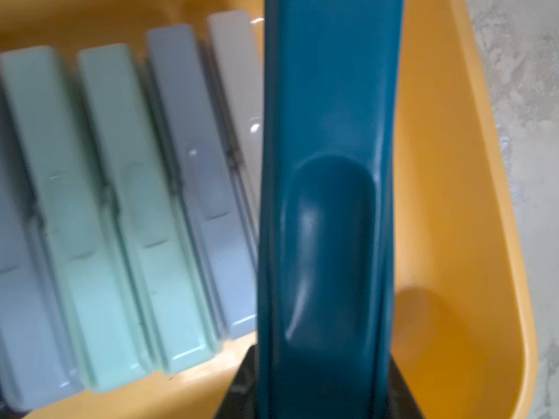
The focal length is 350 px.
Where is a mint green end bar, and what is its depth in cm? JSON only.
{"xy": [46, 107], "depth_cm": 13.7}
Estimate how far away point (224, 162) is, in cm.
15.6
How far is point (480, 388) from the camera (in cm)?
17.6
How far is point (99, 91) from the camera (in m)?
0.141
